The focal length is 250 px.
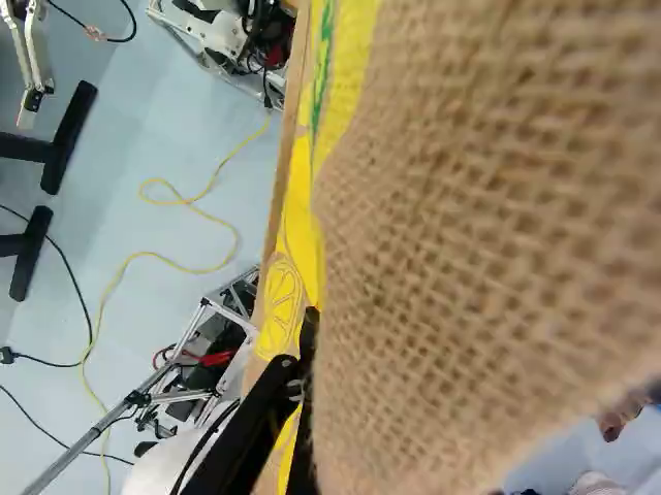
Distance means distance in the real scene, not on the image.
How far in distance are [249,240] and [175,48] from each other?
2.934 feet

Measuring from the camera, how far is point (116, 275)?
127.3cm

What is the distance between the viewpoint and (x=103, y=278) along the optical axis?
127.6 cm

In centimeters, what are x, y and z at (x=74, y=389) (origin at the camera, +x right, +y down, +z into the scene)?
(-152.9, 76.7, 139.5)

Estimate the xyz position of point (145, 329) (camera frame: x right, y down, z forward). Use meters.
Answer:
(-1.037, 0.388, 1.324)

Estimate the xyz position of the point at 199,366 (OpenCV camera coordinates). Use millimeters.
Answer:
(-475, 375, 848)

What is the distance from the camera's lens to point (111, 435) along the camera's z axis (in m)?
1.438

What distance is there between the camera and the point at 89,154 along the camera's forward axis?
1167 millimetres

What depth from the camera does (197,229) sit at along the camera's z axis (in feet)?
4.033

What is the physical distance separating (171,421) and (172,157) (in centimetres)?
110.9

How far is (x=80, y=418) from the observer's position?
56.33 inches

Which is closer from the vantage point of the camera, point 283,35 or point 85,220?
point 283,35

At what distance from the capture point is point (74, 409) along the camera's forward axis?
55.95 inches

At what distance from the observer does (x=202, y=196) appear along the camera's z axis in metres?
1.199

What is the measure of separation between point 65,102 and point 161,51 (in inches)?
21.14

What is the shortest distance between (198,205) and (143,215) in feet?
0.937

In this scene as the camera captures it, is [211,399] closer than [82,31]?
Yes

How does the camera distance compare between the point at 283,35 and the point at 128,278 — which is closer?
the point at 283,35

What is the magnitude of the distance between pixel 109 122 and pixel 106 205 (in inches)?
15.45

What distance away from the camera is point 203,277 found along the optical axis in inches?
50.19

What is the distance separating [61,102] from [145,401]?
144.9 cm
